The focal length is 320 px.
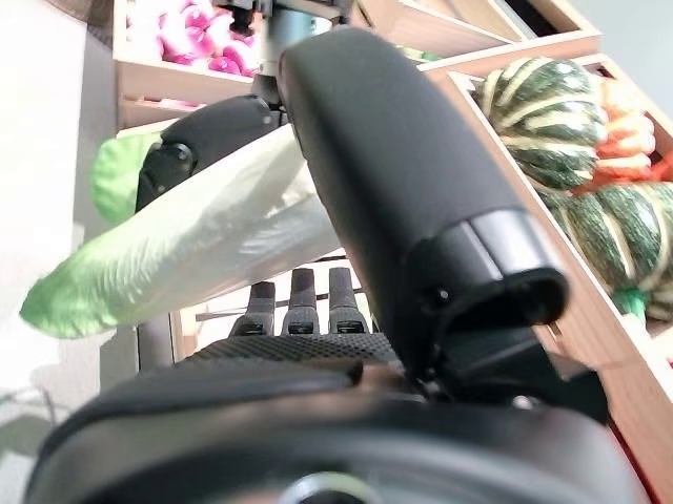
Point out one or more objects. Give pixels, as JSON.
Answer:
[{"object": "cabbage", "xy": [189, 253]}]

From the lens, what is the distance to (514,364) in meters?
0.057
